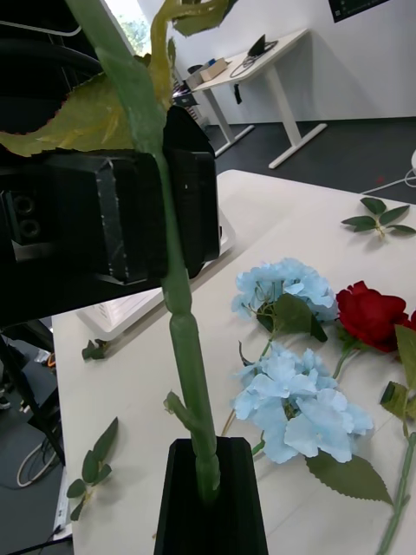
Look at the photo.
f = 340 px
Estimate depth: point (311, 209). 72 centimeters
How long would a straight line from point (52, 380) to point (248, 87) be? 313 centimeters
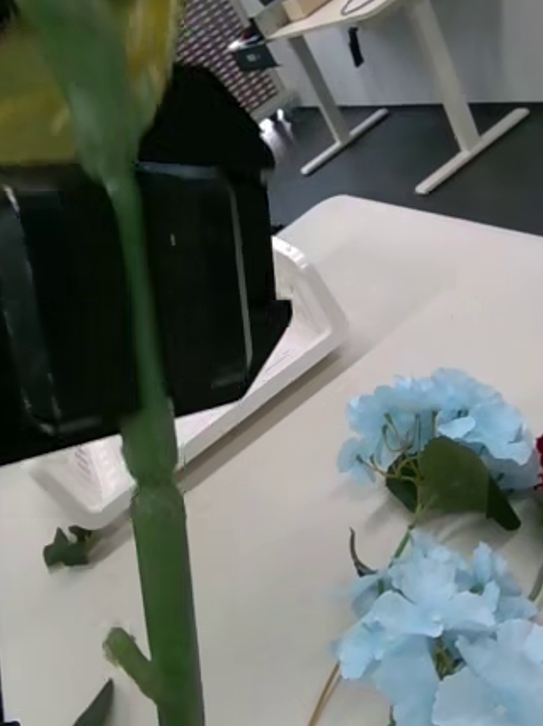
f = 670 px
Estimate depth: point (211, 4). 427 centimeters
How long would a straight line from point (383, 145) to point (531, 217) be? 139 centimeters
